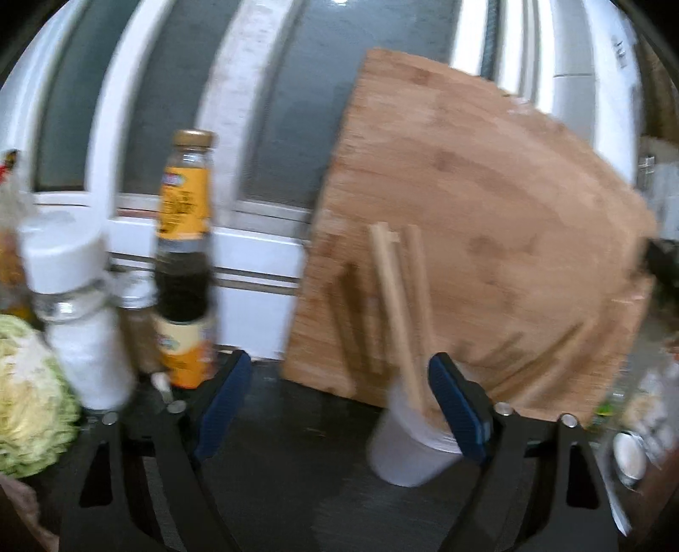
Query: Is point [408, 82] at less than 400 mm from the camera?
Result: yes
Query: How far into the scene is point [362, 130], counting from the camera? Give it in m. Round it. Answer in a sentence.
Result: Looking through the camera, point [362, 130] is about 0.22 m away.
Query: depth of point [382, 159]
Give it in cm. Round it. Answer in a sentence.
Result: Relative to the camera, point [382, 159] sits at a depth of 22 cm.
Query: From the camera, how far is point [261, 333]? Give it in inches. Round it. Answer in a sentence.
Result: Relative to the camera, point [261, 333] sits at a depth of 12 in.
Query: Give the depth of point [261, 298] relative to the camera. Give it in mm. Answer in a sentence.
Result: In this image, the depth of point [261, 298] is roughly 277 mm.
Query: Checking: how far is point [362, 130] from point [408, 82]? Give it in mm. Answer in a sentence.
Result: The real-world distance between point [362, 130] and point [408, 82] is approximately 76 mm.
